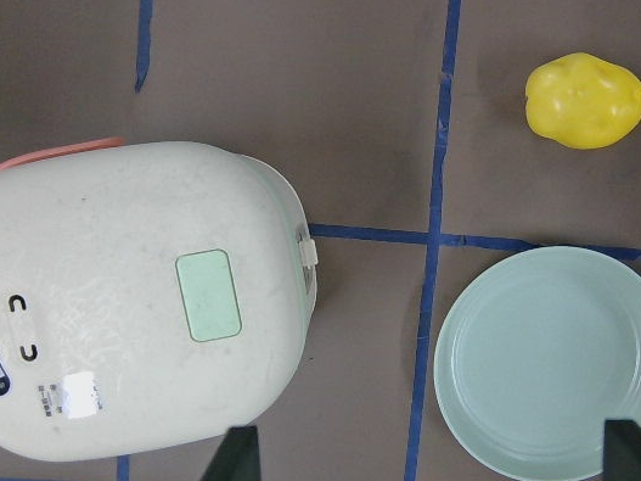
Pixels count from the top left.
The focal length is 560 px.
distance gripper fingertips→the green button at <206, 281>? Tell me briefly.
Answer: roughly 16.4 cm
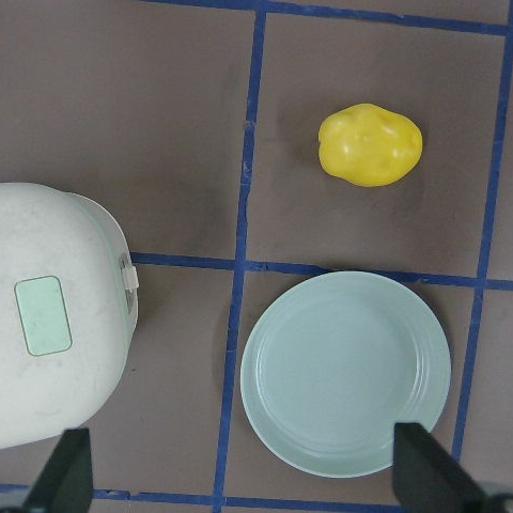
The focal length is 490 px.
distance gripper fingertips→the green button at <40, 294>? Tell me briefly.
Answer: roughly 17.0 cm
